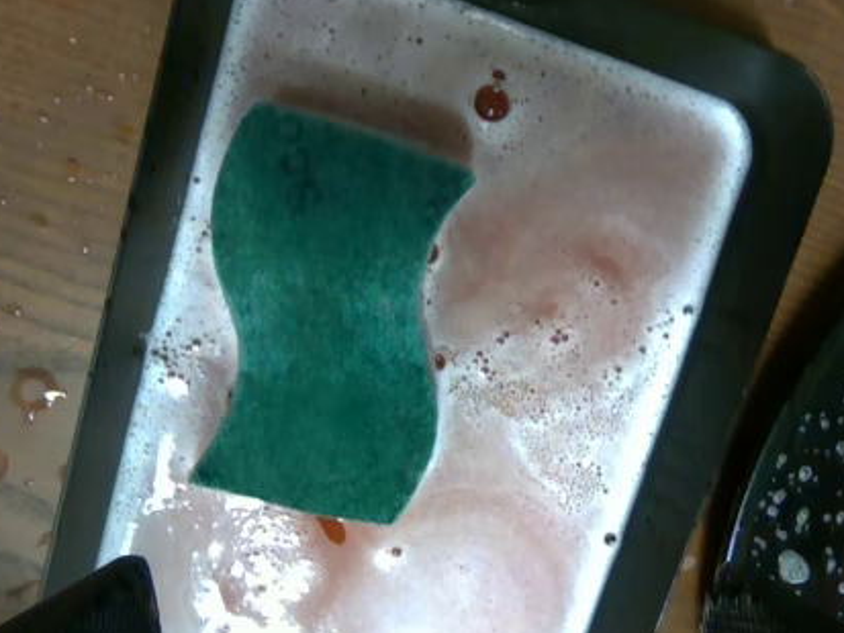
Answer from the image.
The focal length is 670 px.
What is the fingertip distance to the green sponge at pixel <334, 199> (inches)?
Looks like 5.4 in.
